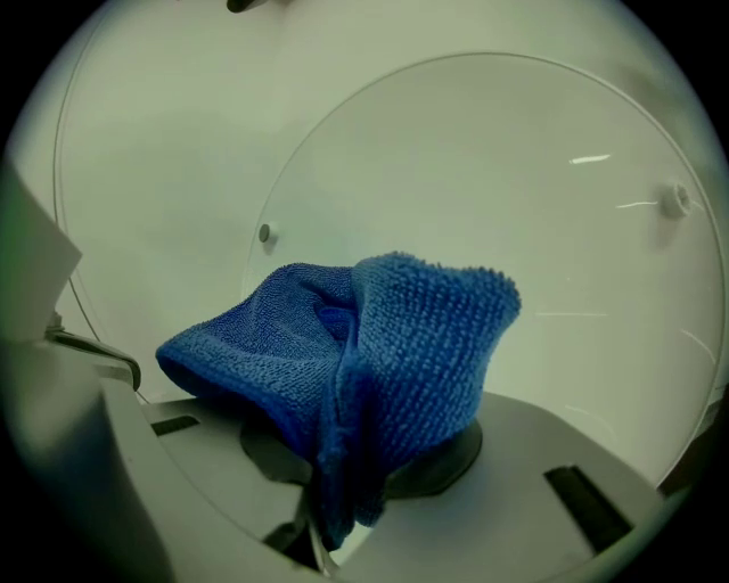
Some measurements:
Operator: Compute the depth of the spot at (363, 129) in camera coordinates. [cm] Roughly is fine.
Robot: Roughly 8cm.
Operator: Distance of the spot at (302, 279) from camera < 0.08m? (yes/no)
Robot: No.
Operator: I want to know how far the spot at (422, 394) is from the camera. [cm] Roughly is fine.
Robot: Roughly 5cm.
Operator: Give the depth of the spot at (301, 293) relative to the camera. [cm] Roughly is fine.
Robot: Roughly 10cm.
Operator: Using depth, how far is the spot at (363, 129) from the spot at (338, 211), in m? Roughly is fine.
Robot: Roughly 0.06m.
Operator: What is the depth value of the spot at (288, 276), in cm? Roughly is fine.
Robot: Roughly 10cm.
